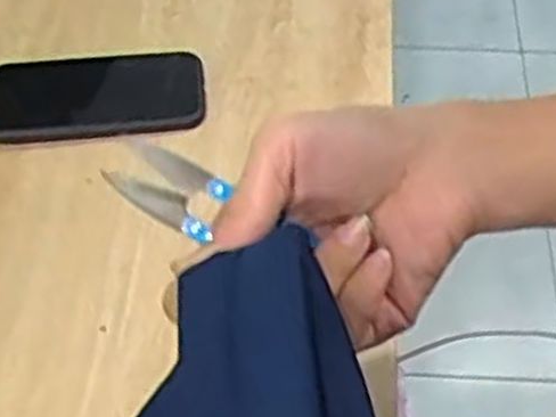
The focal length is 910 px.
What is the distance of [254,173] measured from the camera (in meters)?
0.362

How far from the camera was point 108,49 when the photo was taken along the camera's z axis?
2.312ft

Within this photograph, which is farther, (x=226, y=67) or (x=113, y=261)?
(x=226, y=67)

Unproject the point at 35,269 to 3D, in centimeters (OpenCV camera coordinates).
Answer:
(-14.9, 3.8, 56.8)

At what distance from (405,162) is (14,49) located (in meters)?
0.434

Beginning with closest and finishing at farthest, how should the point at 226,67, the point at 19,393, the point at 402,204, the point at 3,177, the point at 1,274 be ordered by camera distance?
the point at 402,204, the point at 19,393, the point at 1,274, the point at 3,177, the point at 226,67

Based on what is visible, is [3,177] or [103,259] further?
[3,177]

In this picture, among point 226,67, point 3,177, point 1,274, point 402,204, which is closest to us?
point 402,204

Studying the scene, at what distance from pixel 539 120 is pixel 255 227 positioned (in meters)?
0.141

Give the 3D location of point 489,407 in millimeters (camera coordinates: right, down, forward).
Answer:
(337, 318, 1428)

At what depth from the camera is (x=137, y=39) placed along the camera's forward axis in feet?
2.322

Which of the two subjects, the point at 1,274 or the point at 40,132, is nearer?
the point at 1,274

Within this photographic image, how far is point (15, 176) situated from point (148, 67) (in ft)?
0.455

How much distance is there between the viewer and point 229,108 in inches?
26.11

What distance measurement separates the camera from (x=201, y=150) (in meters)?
0.639

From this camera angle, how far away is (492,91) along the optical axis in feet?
6.741

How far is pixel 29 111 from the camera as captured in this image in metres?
0.674

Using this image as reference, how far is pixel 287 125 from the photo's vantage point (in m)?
0.367

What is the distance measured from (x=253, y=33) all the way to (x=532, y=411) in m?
0.945

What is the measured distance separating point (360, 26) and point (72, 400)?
370 millimetres

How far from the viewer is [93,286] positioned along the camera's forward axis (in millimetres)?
561

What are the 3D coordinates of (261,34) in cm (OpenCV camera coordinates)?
(-1.3, -13.7, 72.2)
